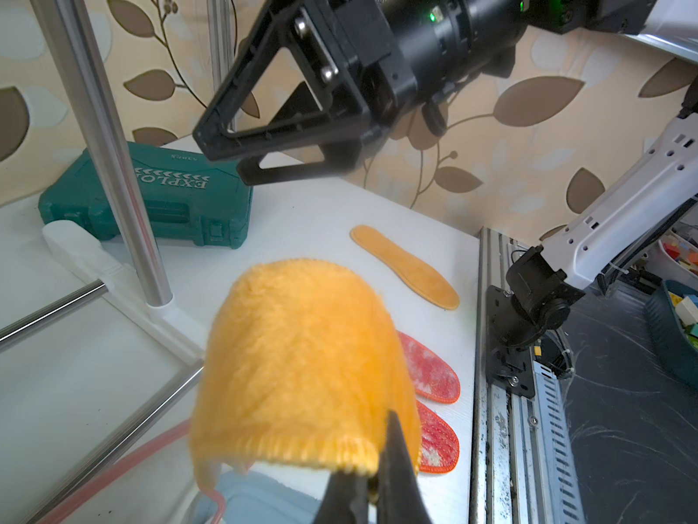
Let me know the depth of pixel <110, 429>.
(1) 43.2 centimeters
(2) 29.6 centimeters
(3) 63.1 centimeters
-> 2
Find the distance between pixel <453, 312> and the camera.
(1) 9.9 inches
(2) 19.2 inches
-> 2
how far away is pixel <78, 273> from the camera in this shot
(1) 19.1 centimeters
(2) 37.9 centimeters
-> 2
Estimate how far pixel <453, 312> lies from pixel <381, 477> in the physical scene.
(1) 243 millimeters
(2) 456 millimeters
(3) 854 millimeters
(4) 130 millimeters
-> 2
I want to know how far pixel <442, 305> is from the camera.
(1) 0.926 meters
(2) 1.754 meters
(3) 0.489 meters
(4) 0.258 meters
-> 3
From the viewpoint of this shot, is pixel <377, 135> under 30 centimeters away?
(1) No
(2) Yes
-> 2
